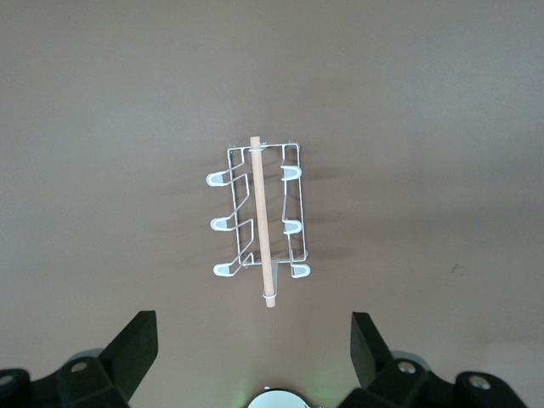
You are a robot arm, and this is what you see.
what depth is point (249, 58) at
=> 59.1 cm
Please give distance of point (102, 150) from point (321, 267).
=> 48.5 cm
Depth reading at point (206, 326)?
=> 69.3 cm
distance from camera to point (383, 331)?
=> 68.3 cm
If I'm looking through this camera, how far away is point (102, 150)?
=> 63.0 cm
What's the depth of point (321, 267) in this frame?
=> 66.1 cm
